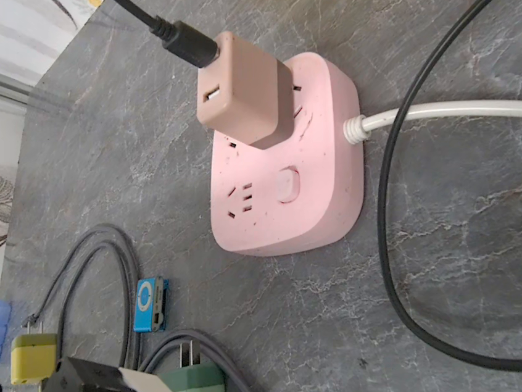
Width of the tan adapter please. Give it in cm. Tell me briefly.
Something like 5.3 centimeters.

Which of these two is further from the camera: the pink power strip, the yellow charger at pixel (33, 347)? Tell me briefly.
The yellow charger is more distant.

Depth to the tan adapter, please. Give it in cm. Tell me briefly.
The depth is 19.8 centimeters.

